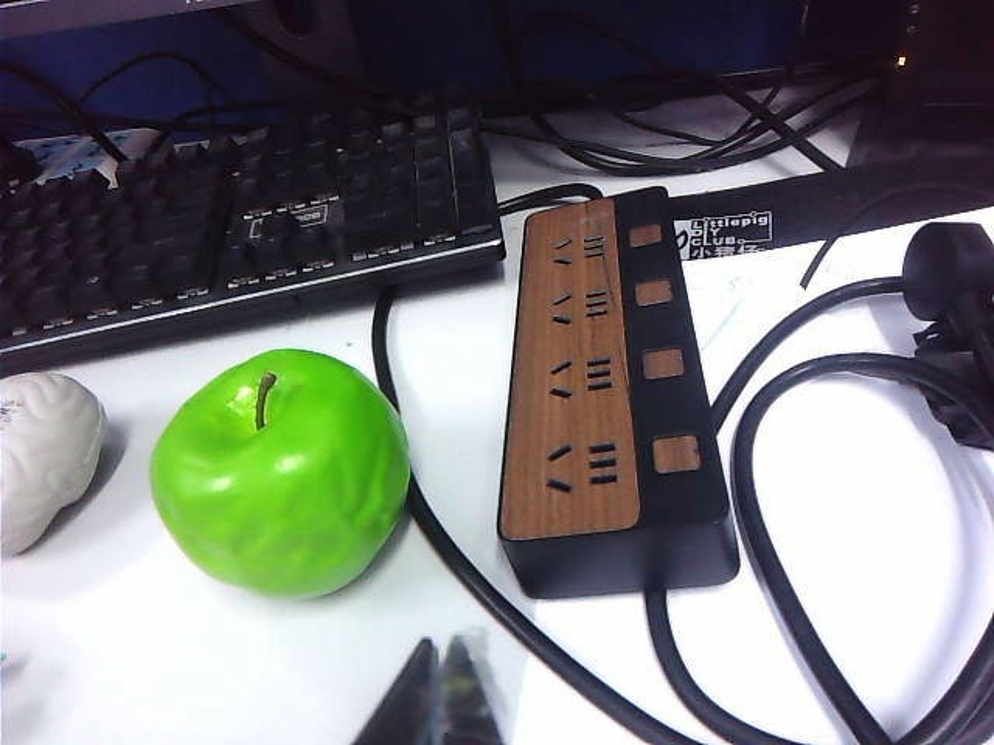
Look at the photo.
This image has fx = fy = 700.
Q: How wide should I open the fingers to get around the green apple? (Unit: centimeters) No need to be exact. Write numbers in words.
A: Eight centimetres
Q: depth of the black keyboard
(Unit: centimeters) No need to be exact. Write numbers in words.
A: Thirty-seven centimetres
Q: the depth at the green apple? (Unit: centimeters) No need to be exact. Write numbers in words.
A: Twenty-one centimetres
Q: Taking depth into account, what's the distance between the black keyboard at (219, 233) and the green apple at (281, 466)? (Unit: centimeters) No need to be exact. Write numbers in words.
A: Twenty-one centimetres
